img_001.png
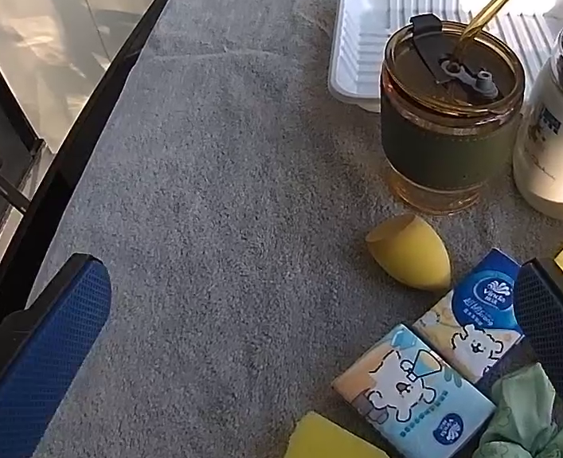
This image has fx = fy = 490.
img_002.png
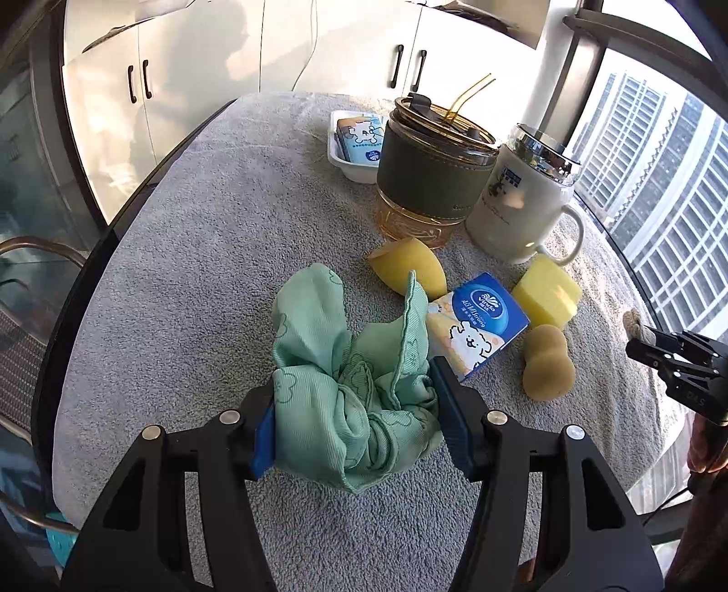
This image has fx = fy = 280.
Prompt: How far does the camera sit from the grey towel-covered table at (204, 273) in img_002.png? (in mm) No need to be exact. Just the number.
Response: 190

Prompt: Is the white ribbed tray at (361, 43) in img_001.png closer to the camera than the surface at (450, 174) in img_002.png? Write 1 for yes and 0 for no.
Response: 0

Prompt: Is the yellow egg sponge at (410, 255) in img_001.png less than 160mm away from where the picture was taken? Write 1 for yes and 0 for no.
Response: 0

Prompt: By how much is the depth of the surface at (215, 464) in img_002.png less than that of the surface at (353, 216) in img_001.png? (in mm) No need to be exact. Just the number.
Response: 290

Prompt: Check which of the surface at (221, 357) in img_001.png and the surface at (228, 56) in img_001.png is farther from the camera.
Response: surface at (228, 56) in img_001.png

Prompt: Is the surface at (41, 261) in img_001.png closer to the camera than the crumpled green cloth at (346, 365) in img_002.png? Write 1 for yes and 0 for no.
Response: 0

